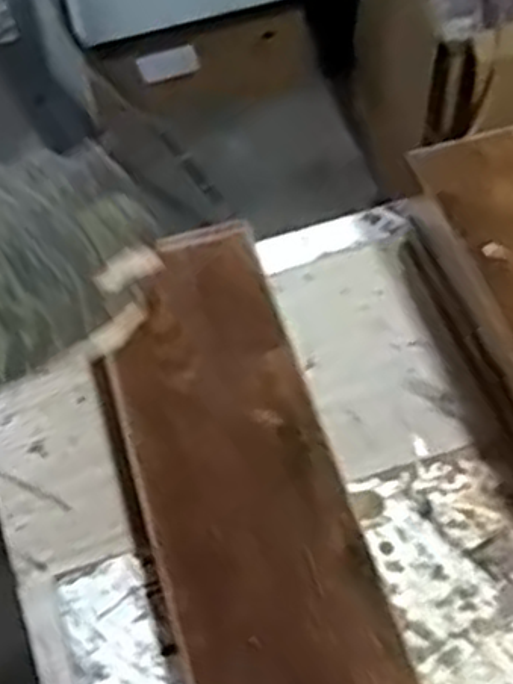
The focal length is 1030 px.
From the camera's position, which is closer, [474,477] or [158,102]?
[474,477]

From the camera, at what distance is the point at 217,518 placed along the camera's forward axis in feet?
1.416

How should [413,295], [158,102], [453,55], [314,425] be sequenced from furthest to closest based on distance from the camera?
[158,102] → [453,55] → [413,295] → [314,425]

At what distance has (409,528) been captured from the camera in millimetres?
472

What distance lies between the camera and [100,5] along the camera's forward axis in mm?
1540

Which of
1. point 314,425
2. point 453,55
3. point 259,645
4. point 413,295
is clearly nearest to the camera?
point 259,645

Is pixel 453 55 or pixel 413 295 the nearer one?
pixel 413 295

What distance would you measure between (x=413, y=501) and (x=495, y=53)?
947 millimetres

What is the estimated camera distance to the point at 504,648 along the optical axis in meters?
0.444

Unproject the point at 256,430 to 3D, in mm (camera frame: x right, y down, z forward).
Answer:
(0, 39, 453)

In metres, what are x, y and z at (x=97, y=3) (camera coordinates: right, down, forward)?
(-0.243, -0.517, 1.537)

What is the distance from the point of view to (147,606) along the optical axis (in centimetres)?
45.5

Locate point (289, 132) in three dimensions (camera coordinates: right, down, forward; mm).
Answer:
(57, -357, 1736)

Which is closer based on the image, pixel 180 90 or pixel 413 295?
pixel 413 295

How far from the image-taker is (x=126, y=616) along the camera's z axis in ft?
1.486

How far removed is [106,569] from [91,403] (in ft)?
0.294

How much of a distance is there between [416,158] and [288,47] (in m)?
1.433

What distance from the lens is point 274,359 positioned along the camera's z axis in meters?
0.477

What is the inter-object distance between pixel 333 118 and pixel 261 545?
1.374 meters

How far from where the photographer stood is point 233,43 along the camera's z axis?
183.3cm

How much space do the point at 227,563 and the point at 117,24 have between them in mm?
1288

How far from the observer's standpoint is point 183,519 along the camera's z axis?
432 millimetres

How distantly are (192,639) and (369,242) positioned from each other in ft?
0.840
